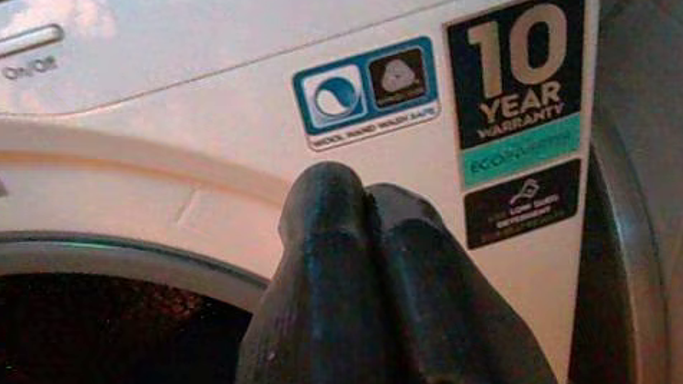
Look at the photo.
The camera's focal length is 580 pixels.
Question: narrower than 1.2 inches, the warranty sticker at <521, 69>?
Answer: nope

Question: What depth does the camera see the warranty sticker at <521, 69> at?
Answer: 8.1 inches

